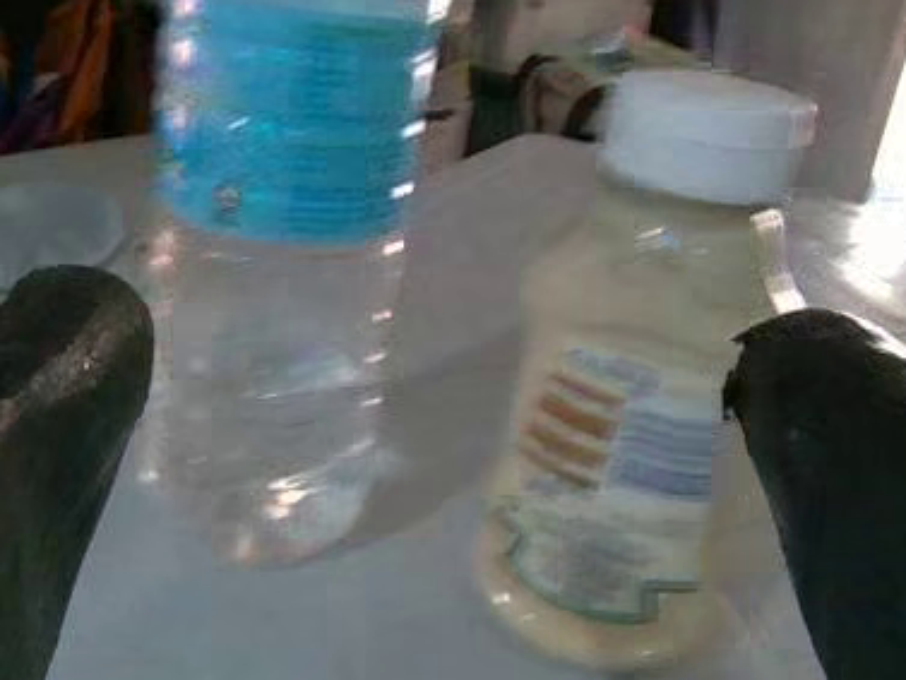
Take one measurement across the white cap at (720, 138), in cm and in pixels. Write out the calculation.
Real size ≈ 3.8 cm
Endpoints: (606, 112), (798, 157)
Apparent size = sqrt((798 - 606)^2 + (157 - 112)^2) = 197 px
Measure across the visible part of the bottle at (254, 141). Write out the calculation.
Real size ≈ 5.8 cm
Endpoints: (159, 136), (416, 150)
Apparent size = sqrt((416 - 159)^2 + (150 - 136)^2) = 257 px
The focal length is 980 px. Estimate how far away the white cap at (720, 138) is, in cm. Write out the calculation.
Depth = focal length * real size / apparent size = 980 * 3.8 / 197 = 18.9 cm
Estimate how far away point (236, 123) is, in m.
0.206
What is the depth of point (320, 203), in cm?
21.2
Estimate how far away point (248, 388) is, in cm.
23.0
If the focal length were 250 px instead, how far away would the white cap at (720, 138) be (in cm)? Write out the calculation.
Depth = focal length * real size / apparent size = 250 * 3.8 / 197 = 4.8 cm
